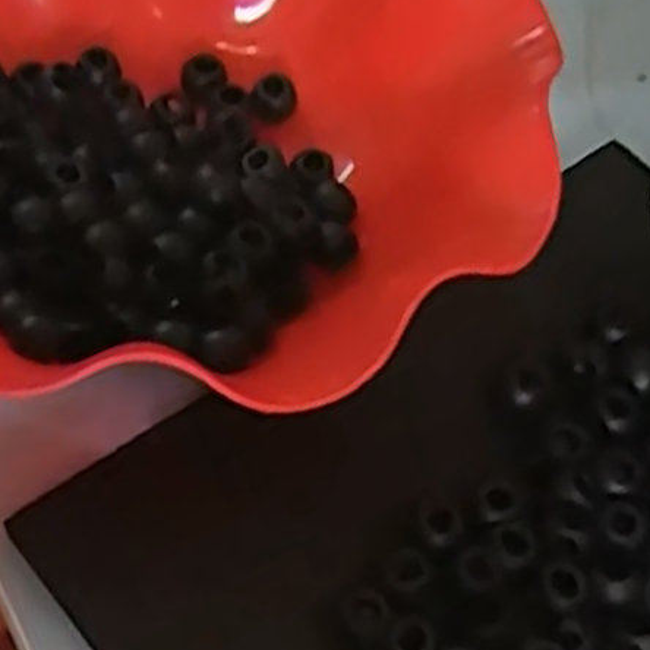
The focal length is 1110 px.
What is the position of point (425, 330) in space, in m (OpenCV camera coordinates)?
(0.029, 0.002, 0.339)

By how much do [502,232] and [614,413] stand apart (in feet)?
0.225

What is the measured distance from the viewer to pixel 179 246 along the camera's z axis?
1.067 ft

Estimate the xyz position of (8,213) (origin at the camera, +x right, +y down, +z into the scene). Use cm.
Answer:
(-9.1, -3.2, 31.7)

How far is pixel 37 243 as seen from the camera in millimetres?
317

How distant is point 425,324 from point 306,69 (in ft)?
0.348

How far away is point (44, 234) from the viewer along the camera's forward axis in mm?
319

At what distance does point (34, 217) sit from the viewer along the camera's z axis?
32.0 centimetres

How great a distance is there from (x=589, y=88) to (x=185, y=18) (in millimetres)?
146

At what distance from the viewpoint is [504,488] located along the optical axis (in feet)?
1.012

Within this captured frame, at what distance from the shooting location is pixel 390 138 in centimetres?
35.9

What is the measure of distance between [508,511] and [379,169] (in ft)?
0.387

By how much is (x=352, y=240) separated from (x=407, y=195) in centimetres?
2.2

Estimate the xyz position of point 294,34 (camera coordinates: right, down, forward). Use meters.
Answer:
(-0.011, -0.096, 0.389)

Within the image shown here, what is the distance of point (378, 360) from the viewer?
0.271 m

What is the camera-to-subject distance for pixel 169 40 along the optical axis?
39.2 centimetres

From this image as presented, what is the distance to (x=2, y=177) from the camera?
0.322 m
